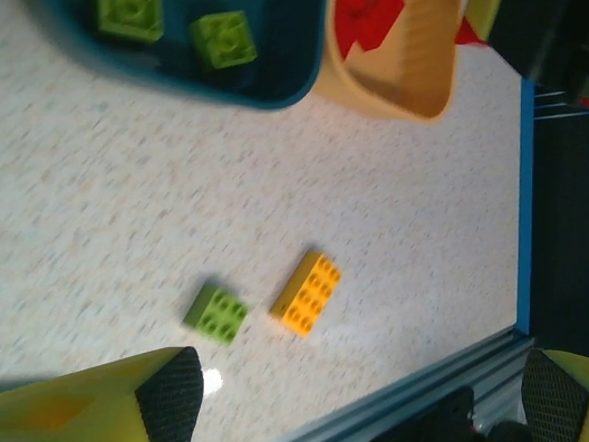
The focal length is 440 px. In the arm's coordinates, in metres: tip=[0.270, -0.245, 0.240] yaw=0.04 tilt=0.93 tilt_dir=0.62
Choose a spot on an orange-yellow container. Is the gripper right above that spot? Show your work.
Orange-yellow container: at (398, 80)
Going straight down, the gripper lands at: (70, 265)
Offset right in the picture ≈ 0.287 m
Offset up in the picture ≈ 0.161 m
Picture right, in the arm's axes = (cos(yaw), sin(yaw)) = (cos(0.04), sin(0.04)) = (0.999, 0.040)
Picture up, in the arm's axes = (-sin(yaw), cos(yaw)) = (-0.040, 0.999)
Move = offset right * picture right + offset up * picture up = 0.287 * (0.999, 0.040) + 0.161 * (-0.040, 0.999) = (0.280, 0.172) m
Target = tip + move = (0.270, -0.245) + (0.280, 0.172) = (0.550, -0.073) m
Distance to move = sqrt(0.280^2 + 0.172^2) = 0.329 m
Lined up (within 0.02 m)? 0.329 >= 0.02, so no
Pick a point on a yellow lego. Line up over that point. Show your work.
Yellow lego: at (302, 300)
Going straight down, the gripper lands at: (70, 265)
Offset right in the picture ≈ 0.152 m
Offset up in the picture ≈ -0.041 m
Picture right, in the arm's axes = (cos(yaw), sin(yaw)) = (cos(0.04), sin(0.04)) = (0.999, 0.040)
Picture up, in the arm's axes = (-sin(yaw), cos(yaw)) = (-0.040, 0.999)
Move = offset right * picture right + offset up * picture up = 0.152 * (0.999, 0.040) + (-0.041) * (-0.040, 0.999) = (0.153, -0.035) m
Target = tip + move = (0.270, -0.245) + (0.153, -0.035) = (0.423, -0.280) m
Distance to move = sqrt(0.153^2 + (-0.035)^2) = 0.157 m
Lined up before the move (within 0.02 m)? 0.157 >= 0.02, so no
